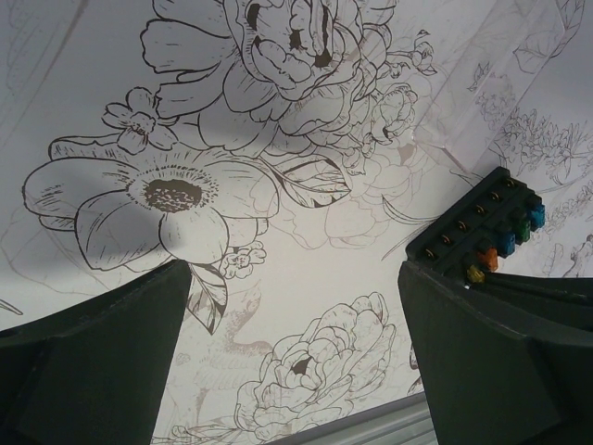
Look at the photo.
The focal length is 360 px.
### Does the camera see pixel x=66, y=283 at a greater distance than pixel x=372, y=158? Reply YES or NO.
NO

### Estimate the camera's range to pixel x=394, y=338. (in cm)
29.1 cm

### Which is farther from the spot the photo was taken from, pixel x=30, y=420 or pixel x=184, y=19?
pixel x=184, y=19

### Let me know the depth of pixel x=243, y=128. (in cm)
15.2 cm

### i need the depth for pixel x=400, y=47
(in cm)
17.3 cm

